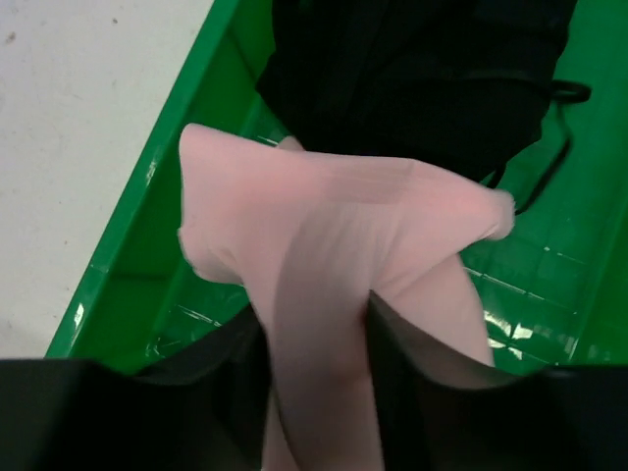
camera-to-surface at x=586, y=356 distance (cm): 19.4
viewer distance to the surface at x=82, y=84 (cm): 24.4
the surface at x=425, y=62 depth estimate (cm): 18.0
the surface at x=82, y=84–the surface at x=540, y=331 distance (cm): 31.1
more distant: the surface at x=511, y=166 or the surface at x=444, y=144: surface at x=511, y=166
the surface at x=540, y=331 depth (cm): 20.7
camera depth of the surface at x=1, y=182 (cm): 23.9
